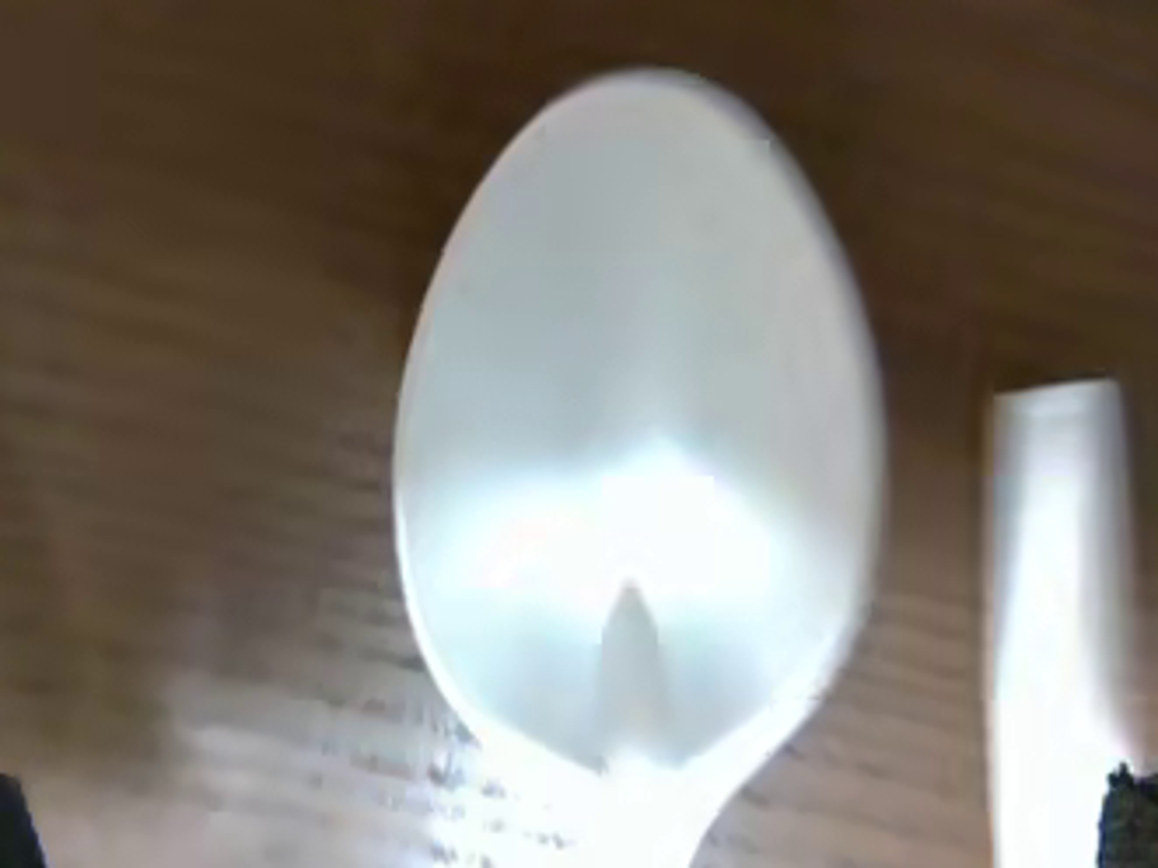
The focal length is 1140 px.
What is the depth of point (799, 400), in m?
0.09
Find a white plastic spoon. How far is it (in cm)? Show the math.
Pixel: (641, 439)
Opposite edges: (404, 568), (869, 568)
Apparent span = 869 - 404 = 465 px
Physical span ~ 3.9 cm
Depth = focal length * physical span / apparent span = 1140 * 3.9 / 465 = 9.6 cm
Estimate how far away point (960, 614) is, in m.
0.11
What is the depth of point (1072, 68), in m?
0.09
